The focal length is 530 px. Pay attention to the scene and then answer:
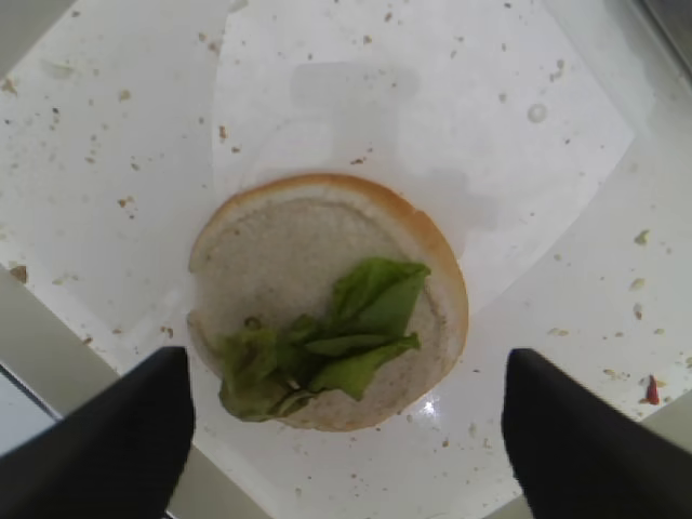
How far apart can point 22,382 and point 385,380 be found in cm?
11.8

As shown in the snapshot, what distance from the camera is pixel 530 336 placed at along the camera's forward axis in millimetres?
190

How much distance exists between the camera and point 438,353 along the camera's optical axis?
0.586ft

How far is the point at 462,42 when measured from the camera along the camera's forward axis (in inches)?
6.41

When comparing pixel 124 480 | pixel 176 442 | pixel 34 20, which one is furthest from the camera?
pixel 34 20

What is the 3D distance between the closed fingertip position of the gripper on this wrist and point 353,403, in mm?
70

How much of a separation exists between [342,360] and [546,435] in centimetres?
7.6

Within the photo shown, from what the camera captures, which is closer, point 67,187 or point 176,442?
point 176,442

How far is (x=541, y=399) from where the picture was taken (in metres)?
0.10

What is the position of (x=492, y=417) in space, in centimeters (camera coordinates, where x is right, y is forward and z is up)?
(5.4, 20.1, -6.6)

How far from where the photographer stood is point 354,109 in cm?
16.8

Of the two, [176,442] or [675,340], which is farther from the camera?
[675,340]

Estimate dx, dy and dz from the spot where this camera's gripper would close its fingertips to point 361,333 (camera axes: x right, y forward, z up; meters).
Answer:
(0.004, 0.048, 0.004)

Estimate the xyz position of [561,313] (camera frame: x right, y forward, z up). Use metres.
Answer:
(0.075, 0.188, -0.025)

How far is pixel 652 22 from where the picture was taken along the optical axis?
0.522ft

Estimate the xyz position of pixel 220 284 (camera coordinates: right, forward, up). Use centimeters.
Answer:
(-4.3, 17.6, -1.4)

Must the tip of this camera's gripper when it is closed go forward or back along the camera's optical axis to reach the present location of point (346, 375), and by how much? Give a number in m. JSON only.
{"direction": "forward", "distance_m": 0.041}

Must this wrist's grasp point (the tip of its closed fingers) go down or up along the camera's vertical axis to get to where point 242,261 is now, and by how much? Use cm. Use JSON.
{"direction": "up", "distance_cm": 2.7}

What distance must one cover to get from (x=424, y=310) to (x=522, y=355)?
2.53 inches

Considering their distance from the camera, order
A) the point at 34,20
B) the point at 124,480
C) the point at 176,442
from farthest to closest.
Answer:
the point at 34,20, the point at 176,442, the point at 124,480

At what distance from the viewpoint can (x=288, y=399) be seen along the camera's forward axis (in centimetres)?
16.6

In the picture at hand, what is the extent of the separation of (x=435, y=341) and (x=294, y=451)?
0.07 m

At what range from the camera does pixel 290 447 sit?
0.21 meters

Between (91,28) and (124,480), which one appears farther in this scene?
(91,28)

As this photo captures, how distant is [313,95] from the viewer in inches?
6.59

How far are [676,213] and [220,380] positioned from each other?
17.0 centimetres

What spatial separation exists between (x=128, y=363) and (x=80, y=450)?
5.05 inches
